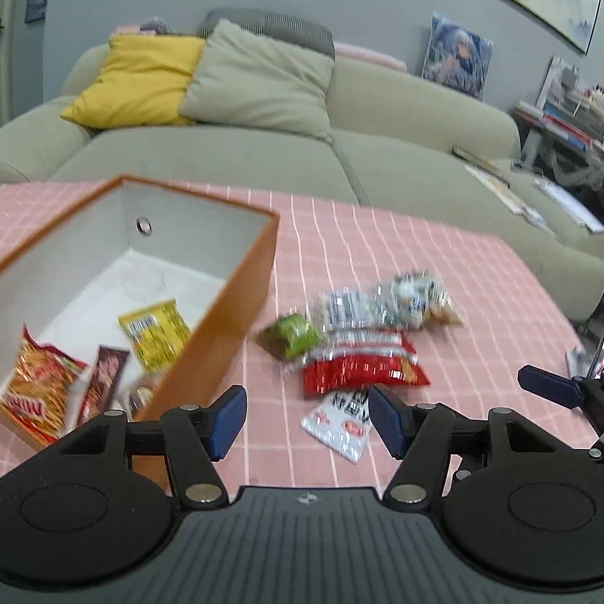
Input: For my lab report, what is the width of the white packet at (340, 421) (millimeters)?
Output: about 53 millimeters
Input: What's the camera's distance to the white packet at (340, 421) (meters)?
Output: about 0.312 meters
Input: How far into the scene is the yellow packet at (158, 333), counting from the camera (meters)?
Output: about 0.333 meters
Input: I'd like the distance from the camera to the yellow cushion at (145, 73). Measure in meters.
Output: about 0.789 meters
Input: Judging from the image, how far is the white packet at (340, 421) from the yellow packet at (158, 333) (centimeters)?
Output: about 20.0 centimeters
